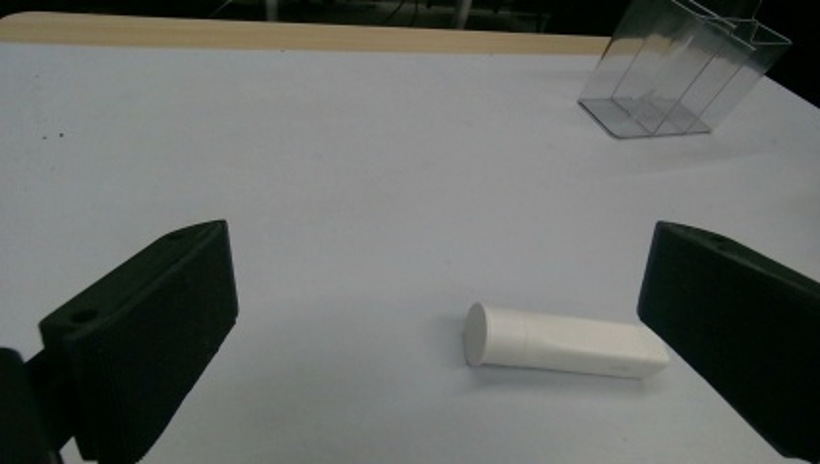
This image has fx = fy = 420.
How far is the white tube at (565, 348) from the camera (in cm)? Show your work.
Physical size ≈ 2.5 cm
Edge pixels: (563, 372), (568, 318)
Apparent size = √((568 − 563)² + (372 − 318)²) = 54 px
Depth = focal length × physical size ÷ apparent size = 420 × 2.5 ÷ 54 = 19.4 cm
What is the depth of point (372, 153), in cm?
27.7
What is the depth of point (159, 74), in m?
0.291
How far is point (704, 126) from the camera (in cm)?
38.0
